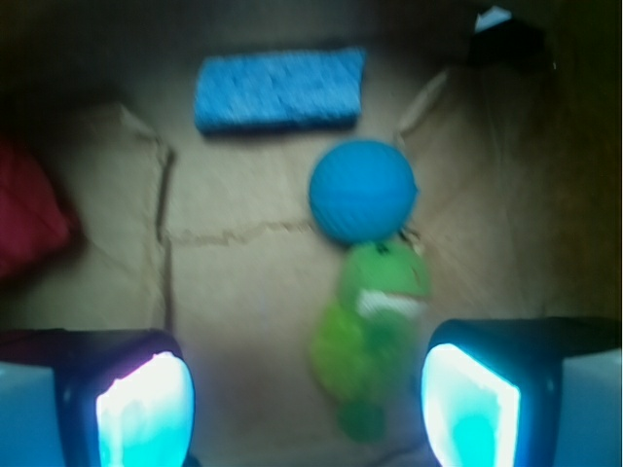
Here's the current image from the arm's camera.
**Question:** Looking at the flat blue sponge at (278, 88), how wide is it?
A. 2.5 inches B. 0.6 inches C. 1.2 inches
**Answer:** C.

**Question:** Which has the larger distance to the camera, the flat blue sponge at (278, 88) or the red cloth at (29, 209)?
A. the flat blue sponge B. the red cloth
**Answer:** A.

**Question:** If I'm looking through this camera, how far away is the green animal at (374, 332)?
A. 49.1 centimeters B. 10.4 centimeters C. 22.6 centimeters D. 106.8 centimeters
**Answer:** B.

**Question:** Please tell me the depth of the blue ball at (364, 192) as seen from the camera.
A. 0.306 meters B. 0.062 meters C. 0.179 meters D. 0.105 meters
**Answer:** D.

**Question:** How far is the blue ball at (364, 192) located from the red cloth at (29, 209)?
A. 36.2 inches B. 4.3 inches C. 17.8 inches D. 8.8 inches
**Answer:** B.

